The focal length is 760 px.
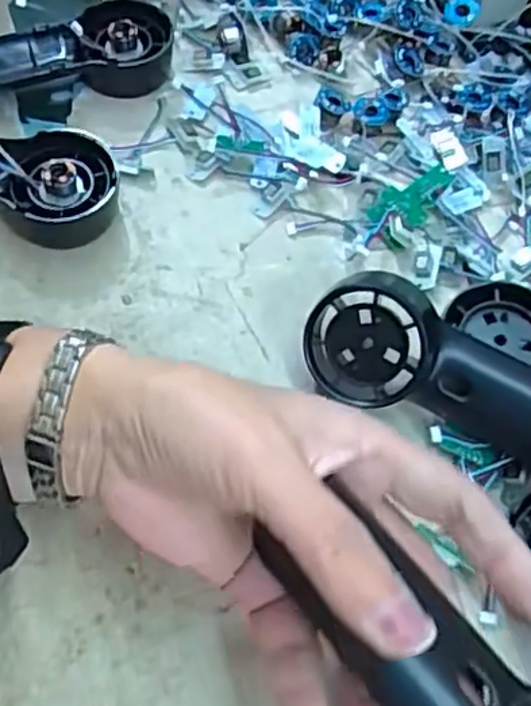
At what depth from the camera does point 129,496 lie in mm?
275

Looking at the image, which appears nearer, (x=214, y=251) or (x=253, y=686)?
(x=253, y=686)

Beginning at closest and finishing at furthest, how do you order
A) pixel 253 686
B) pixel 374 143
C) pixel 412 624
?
pixel 412 624 < pixel 253 686 < pixel 374 143

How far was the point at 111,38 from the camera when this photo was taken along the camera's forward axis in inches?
17.33

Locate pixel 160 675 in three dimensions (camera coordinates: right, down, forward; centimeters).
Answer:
(-4.2, 12.5, 31.9)

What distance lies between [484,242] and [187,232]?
0.546 ft

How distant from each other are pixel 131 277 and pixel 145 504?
156 mm

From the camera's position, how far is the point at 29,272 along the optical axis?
0.393m

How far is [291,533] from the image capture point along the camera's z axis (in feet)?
0.756

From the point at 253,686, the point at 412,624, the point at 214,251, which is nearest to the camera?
the point at 412,624

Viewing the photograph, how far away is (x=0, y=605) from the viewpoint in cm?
32.2

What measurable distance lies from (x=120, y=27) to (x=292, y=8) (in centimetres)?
12.3

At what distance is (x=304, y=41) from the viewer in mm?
483

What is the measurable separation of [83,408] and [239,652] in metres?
0.125

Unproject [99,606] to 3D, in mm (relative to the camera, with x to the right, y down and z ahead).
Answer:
(-69, 102, 327)

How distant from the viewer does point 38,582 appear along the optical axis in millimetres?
327

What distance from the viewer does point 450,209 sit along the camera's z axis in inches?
17.37

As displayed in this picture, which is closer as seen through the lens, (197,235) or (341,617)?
(341,617)

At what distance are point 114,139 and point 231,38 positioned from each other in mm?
105

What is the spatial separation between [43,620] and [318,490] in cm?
15.3

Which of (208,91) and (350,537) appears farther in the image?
(208,91)

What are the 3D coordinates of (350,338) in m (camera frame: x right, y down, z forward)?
(0.039, -0.008, 0.361)

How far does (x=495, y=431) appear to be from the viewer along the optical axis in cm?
36.7
